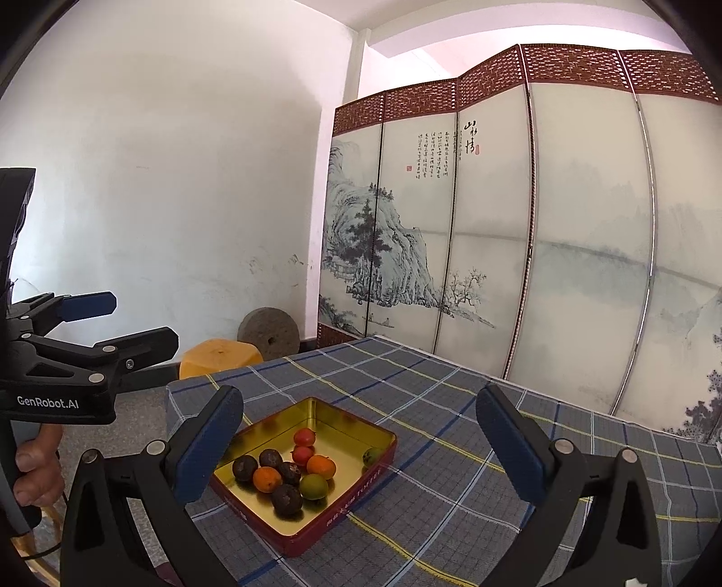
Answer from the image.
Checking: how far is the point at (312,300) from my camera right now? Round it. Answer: Maybe 209 cm.
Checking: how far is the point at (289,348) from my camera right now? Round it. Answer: Maybe 193 cm.
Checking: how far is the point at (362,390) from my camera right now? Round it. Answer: Maybe 60 cm.
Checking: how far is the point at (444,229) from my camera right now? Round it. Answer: Maybe 132 cm.
